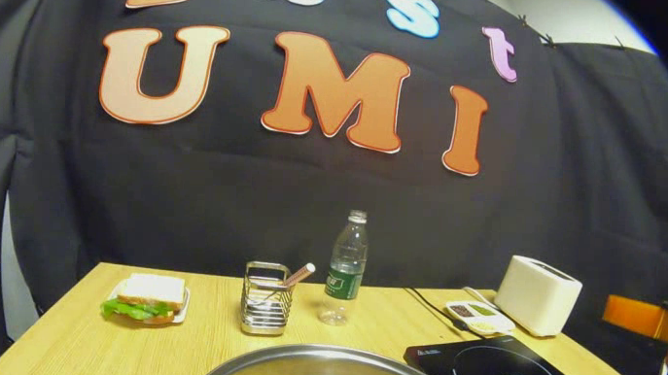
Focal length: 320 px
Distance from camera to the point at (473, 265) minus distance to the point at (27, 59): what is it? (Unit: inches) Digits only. 21.1
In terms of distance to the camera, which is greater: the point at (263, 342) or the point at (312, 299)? point at (312, 299)
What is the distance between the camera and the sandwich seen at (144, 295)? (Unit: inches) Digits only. 14.4
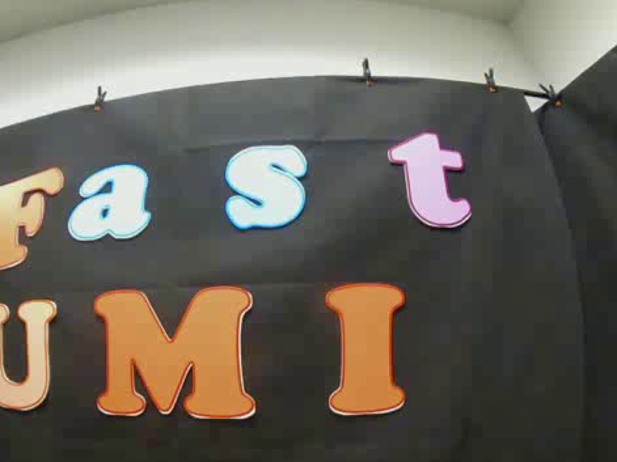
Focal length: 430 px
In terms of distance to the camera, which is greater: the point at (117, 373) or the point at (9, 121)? point at (9, 121)
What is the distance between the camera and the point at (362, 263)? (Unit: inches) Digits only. 34.1
